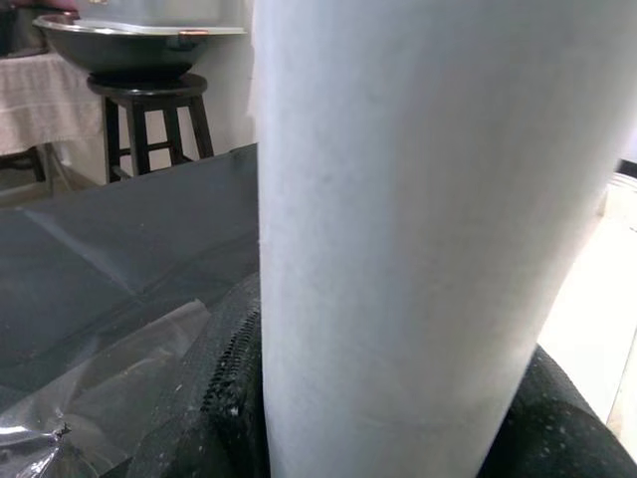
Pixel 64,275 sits 260 mm from the camera.
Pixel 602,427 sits 58 mm from the camera.
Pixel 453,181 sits 45 mm from the camera.
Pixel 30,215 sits 309 mm from the camera.
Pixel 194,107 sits 922 mm from the camera.
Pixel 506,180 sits 45 mm from the camera.
